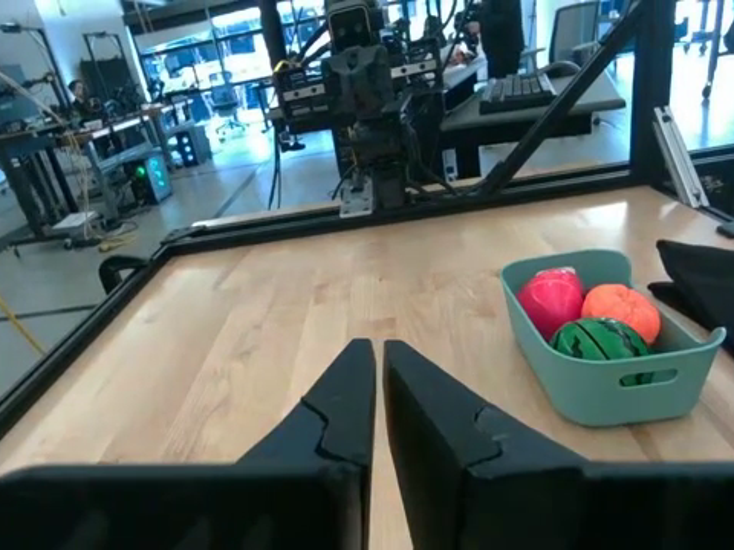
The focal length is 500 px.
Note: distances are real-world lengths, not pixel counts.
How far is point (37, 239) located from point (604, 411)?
479.8 centimetres

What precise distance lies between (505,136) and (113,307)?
838mm

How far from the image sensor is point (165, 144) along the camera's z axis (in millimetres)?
4674

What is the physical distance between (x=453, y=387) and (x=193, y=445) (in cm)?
34.7

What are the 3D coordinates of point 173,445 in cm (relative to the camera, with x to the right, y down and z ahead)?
(-15.2, 13.4, 37.6)

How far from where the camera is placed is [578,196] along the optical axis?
0.738 metres

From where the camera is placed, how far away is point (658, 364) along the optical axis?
0.959 feet

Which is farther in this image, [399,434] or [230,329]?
[230,329]

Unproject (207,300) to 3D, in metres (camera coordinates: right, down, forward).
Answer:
(-0.202, 0.032, 0.613)

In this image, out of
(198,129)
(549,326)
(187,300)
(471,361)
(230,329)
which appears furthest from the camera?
(198,129)

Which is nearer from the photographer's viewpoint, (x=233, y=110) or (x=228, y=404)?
(x=228, y=404)

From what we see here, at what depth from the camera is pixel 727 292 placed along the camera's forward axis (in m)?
0.414

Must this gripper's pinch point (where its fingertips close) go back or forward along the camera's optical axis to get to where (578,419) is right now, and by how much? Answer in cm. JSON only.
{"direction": "forward", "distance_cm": 21.5}

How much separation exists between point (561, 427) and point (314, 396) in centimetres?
30.6

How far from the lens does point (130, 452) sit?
374 millimetres

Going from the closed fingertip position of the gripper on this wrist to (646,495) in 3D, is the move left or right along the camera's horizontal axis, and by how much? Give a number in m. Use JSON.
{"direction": "right", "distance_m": 0.017}

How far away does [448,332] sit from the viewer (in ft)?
1.522

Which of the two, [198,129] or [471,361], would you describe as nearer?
[471,361]

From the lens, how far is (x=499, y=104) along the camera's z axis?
1.075 metres

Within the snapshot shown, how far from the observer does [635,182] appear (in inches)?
28.89

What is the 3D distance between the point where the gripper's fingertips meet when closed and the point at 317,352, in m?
0.365

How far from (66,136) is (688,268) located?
13.779 ft

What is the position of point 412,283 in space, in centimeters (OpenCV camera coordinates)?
(5.0, 1.0, 56.9)

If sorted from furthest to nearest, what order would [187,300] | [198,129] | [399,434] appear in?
[198,129] > [187,300] > [399,434]

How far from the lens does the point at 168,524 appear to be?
35 mm

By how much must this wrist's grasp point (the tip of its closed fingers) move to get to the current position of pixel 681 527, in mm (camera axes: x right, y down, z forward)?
(20, -1, -72)

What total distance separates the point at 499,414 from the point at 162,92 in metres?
5.226
